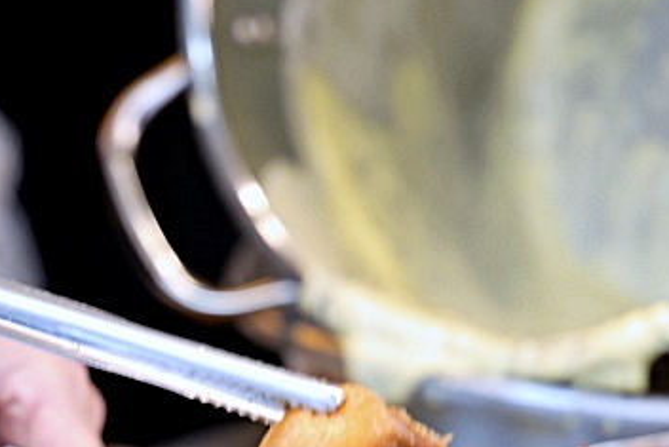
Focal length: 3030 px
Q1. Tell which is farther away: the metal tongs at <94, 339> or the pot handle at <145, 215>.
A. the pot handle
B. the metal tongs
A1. A

